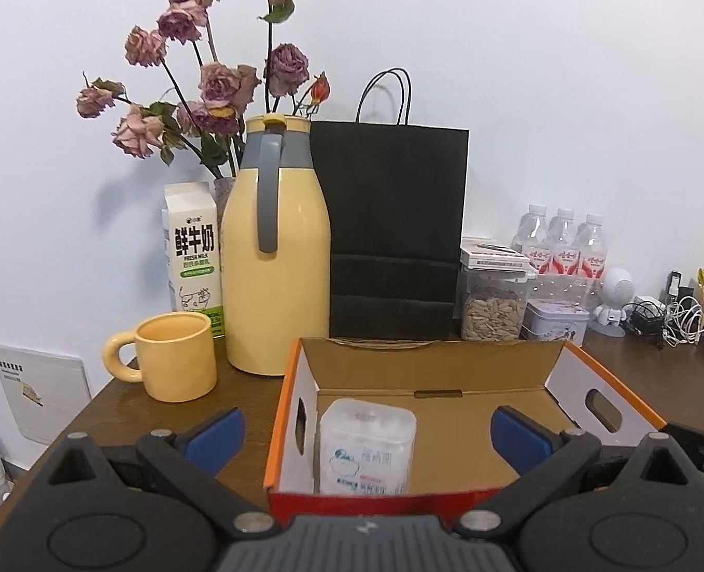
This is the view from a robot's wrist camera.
Q: Tell me how far into the scene pixel (x=372, y=303) sits, measured from the camera. I need it in centimetres.
A: 58.5 centimetres
Q: i need the depth for pixel (x=476, y=321)
I need it in centimetres.
A: 57.6 centimetres
Q: Which object lies further away from the lens, pixel (x=177, y=213) or pixel (x=364, y=252)?
A: pixel (x=364, y=252)
Q: Tell me the distance from the viewpoint to pixel (x=210, y=454). I need it in centimetres.
A: 10.9 centimetres
Q: Range to pixel (x=413, y=69) in centimetres?
A: 59.2 centimetres
